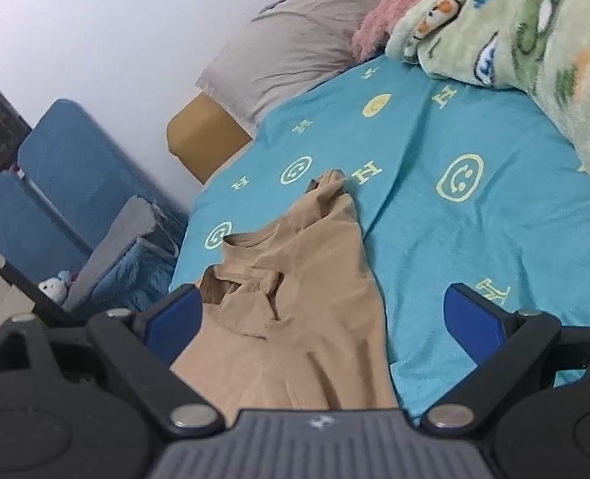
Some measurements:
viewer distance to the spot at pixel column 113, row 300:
118.9 cm
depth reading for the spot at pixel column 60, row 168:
135.8 cm
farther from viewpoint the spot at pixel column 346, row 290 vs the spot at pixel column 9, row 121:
the spot at pixel column 9, row 121
